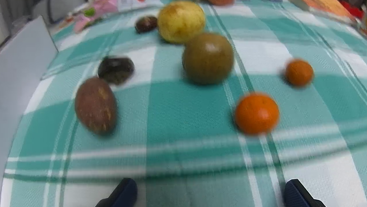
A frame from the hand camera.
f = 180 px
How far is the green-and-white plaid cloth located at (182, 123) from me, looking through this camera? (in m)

0.138 m.

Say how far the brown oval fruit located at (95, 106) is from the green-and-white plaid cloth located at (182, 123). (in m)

0.070 m.

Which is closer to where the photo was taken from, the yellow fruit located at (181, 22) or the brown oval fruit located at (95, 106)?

The brown oval fruit.

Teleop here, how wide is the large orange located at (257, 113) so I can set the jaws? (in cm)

3.3 cm.

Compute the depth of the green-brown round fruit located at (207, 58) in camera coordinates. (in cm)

13.5 cm.

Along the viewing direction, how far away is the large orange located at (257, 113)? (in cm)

11.8 cm.

